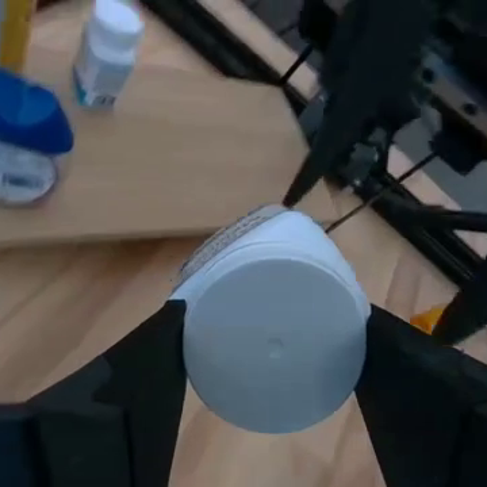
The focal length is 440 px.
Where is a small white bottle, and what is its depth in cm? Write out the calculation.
Pixel: (107, 56)
Edges: (80, 46), (136, 62)
Size in the image = √((136 − 80)² + (62 − 46)²) = 58 px
True size ≈ 4.6 cm
Distance = focal length × true size / size in the image = 440 × 4.6 / 58 = 34.9 cm
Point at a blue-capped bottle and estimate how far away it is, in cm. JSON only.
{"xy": [3, 129], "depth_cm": 24.9}
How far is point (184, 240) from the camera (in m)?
0.432
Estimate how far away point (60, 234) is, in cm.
32.2
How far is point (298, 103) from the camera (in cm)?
63.4
